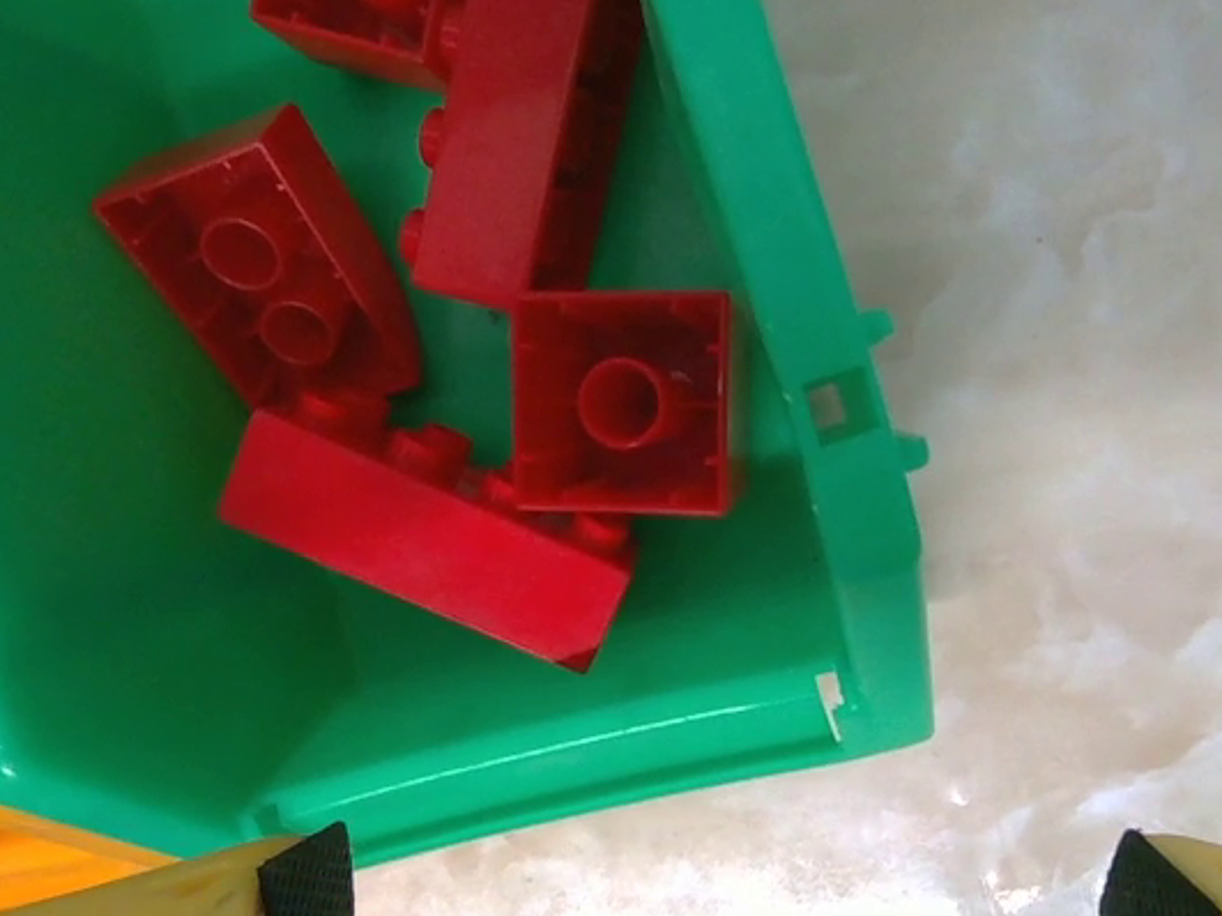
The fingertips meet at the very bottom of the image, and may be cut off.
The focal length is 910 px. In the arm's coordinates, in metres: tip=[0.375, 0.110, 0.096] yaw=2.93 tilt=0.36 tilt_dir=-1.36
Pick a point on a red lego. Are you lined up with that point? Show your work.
Red lego: at (521, 148)
Where the gripper would land: (767, 733)
Offset right in the image ≈ -0.039 m
Offset up in the image ≈ 0.089 m
Image right, in the arm's axes = (cos(yaw), sin(yaw)) = (cos(2.93), sin(2.93)) = (-0.978, 0.210)
Image up, in the arm's axes = (-sin(yaw), cos(yaw)) = (-0.210, -0.978)
Move = offset right × image right + offset up × image up = -0.039 × (-0.978, 0.210) + 0.089 × (-0.210, -0.978) = (0.019, -0.095) m
Goal = tip + move = (0.375, 0.110) + (0.019, -0.095) = (0.394, 0.015) m
Distance to move = √(0.019² + (-0.095)²) = 0.097 m
Lined up (within 0.02 m)? 0.097 ≥ 0.02, so no
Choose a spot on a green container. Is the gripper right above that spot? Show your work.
Green container: at (199, 691)
Where the gripper would land: (767, 733)
Offset right in the image ≈ -0.089 m
Offset up in the image ≈ 0.005 m
Image right, in the arm's axes = (cos(yaw), sin(yaw)) = (cos(2.93), sin(2.93)) = (-0.978, 0.210)
Image up, in the arm's axes = (-sin(yaw), cos(yaw)) = (-0.210, -0.978)
Move = offset right × image right + offset up × image up = -0.089 × (-0.978, 0.210) + 0.005 × (-0.210, -0.978) = (0.086, -0.024) m
Goal = tip + move = (0.375, 0.110) + (0.086, -0.024) = (0.461, 0.086) m
Distance to move = √(0.086² + (-0.024)²) = 0.089 m
Lined up (within 0.02 m)? 0.089 ≥ 0.02, so no
